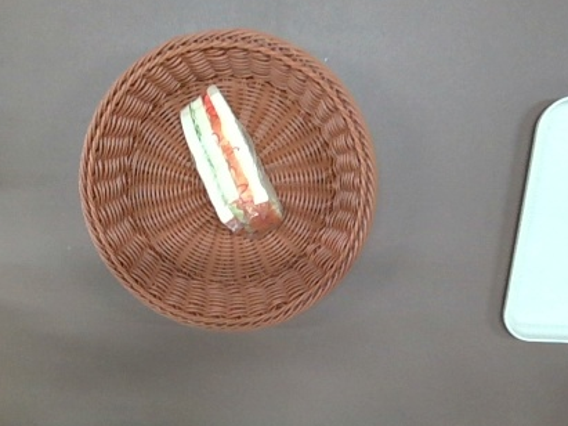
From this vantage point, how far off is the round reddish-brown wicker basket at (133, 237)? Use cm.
It's 57.9 cm away.
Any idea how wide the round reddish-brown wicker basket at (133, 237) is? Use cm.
Somewhere near 29.1 cm.
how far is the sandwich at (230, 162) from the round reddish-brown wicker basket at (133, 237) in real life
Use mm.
160 mm or so.
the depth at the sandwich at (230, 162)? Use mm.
It's 474 mm away.
